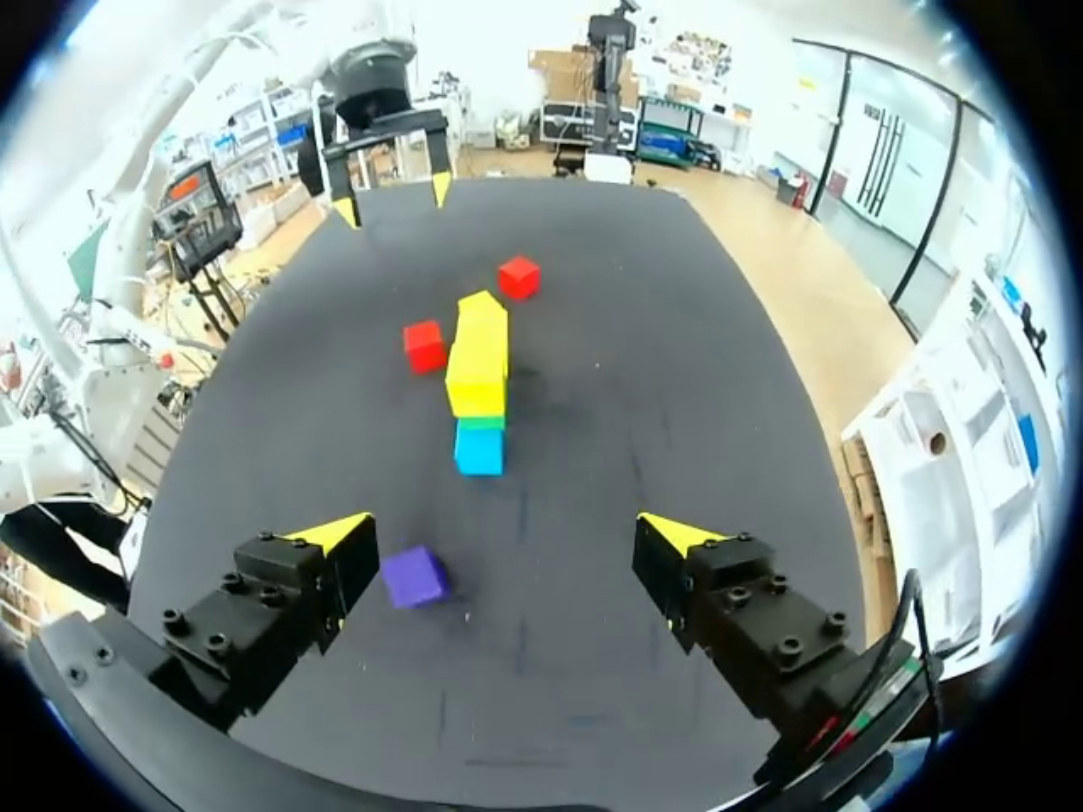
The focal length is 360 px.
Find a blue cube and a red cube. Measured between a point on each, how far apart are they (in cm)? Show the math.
Blue cube: pixel (479, 447), depth ≈ 23.1 cm
Red cube: pixel (423, 342), depth ≈ 28.9 cm
Difference in the image plane ≈ 9.4 cm
Depth difference = 28.9 - 23.1 = 5.8 cm
Total distance = √(difference in the image plane² + depth difference²) = √(9.4² + 5.8²) = 11.0 cm
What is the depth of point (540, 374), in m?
0.30
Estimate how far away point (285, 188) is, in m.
2.50
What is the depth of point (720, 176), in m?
2.95
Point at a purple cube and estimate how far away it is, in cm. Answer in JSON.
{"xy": [415, 576], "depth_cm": 17.8}
